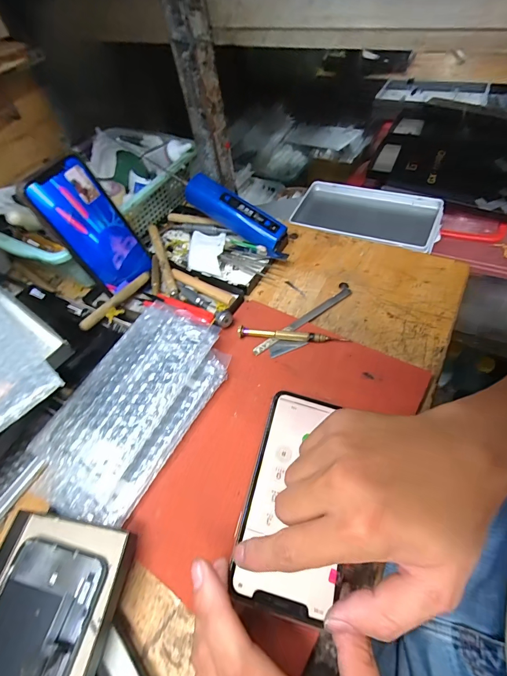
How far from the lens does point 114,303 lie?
381 millimetres

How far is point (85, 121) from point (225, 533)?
35.12 inches

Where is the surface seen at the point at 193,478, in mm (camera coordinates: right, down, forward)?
(-49, 114, 284)

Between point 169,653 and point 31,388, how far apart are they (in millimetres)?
197

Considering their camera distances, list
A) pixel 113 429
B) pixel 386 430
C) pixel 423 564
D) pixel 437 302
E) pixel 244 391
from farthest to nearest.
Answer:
1. pixel 437 302
2. pixel 244 391
3. pixel 113 429
4. pixel 386 430
5. pixel 423 564

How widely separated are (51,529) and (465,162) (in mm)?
592

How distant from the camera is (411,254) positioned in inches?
15.76

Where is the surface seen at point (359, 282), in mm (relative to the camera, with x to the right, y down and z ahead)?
(118, -61, 388)

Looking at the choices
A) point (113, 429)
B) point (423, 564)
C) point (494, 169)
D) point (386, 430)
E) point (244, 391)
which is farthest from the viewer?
point (494, 169)

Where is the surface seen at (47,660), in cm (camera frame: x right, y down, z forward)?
(-12.1, 19.0, 20.6)

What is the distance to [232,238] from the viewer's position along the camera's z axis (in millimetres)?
447

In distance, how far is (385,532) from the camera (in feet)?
0.567

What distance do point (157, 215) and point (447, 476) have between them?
0.430 metres

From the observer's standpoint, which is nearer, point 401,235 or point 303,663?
point 303,663

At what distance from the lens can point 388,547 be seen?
0.172m

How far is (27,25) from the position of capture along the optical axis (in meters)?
0.397

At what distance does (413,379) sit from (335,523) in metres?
0.174

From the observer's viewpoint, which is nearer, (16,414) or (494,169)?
(16,414)

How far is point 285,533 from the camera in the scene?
0.652 feet

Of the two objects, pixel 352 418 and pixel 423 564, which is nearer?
pixel 423 564

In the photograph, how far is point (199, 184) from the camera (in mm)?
415

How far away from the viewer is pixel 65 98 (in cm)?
73.6

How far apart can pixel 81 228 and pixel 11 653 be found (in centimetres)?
34.0
